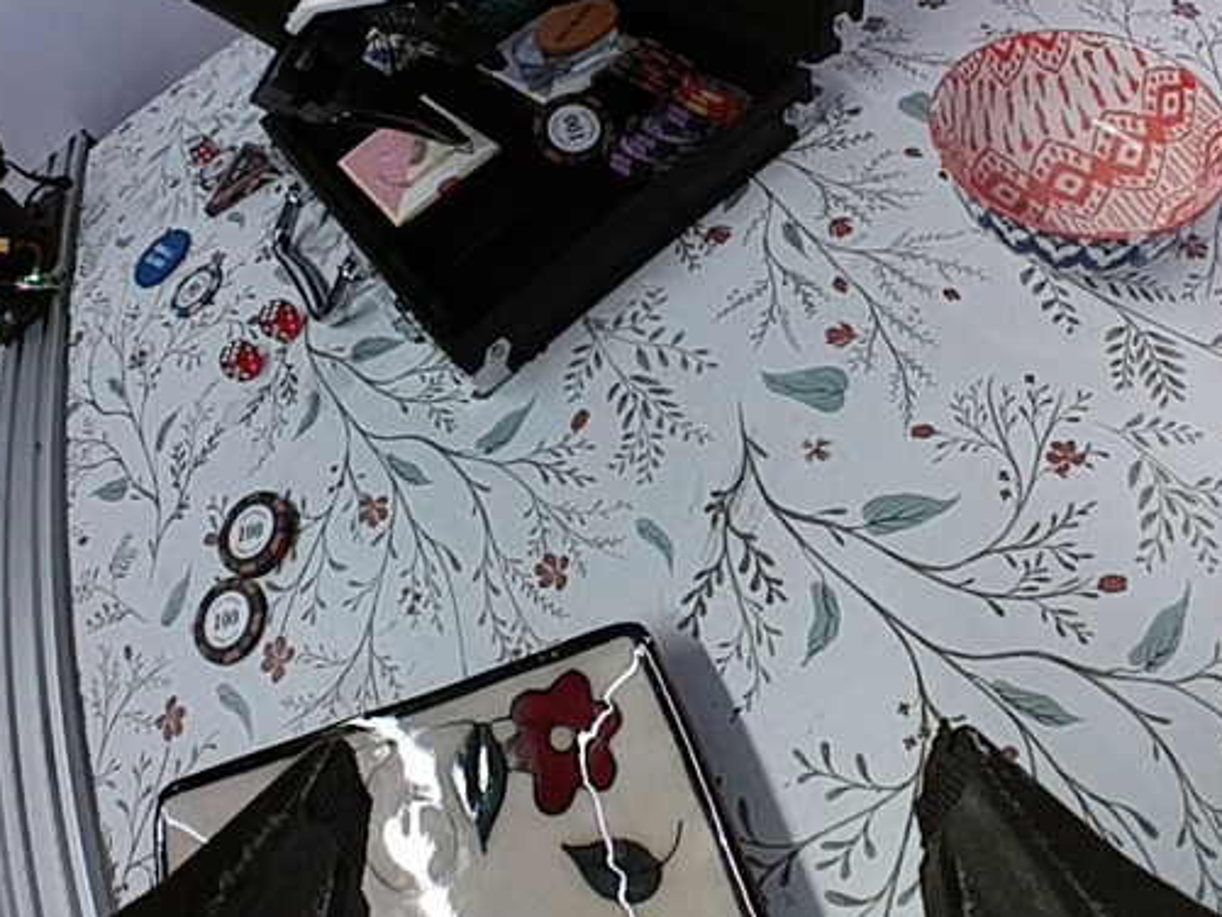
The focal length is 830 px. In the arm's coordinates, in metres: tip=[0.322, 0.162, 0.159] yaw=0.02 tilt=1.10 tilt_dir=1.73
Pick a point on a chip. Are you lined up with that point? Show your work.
Chip: pixel (230, 618)
Where the gripper would land if it went straight down: (788, 842)
Offset right in the picture ≈ -0.223 m
Offset up in the picture ≈ 0.089 m
Picture right, in the arm's axes = (cos(yaw), sin(yaw)) = (cos(0.02), sin(0.02)) = (1.000, 0.020)
Picture up, in the arm's axes = (-sin(yaw), cos(yaw)) = (-0.020, 1.000)
Move = offset right × picture right + offset up × picture up = -0.223 × (1.000, 0.020) + 0.089 × (-0.020, 1.000) = (-0.225, 0.085) m
Goal = tip + move = (0.322, 0.162) + (-0.225, 0.085) = (0.097, 0.247) m
Length of the move = √((-0.225)² + 0.085²) = 0.241 m
Lined up (within 0.02 m)? 0.241 ≥ 0.02, so no
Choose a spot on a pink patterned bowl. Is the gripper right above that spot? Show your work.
Pink patterned bowl: pixel (1081, 145)
Where the gripper would land if it went straight down: (788, 842)
Offset right in the picture ≈ 0.159 m
Offset up in the picture ≈ 0.239 m
Picture right, in the arm's axes = (cos(yaw), sin(yaw)) = (cos(0.02), sin(0.02)) = (1.000, 0.020)
Picture up, in the arm's axes = (-sin(yaw), cos(yaw)) = (-0.020, 1.000)
Move = offset right × picture right + offset up × picture up = 0.159 × (1.000, 0.020) + 0.239 × (-0.020, 1.000) = (0.154, 0.242) m
Goal = tip + move = (0.322, 0.162) + (0.154, 0.242) = (0.476, 0.404) m
Length of the move = √(0.154² + 0.242²) = 0.287 m
Lined up (within 0.02 m)? 0.287 ≥ 0.02, so no
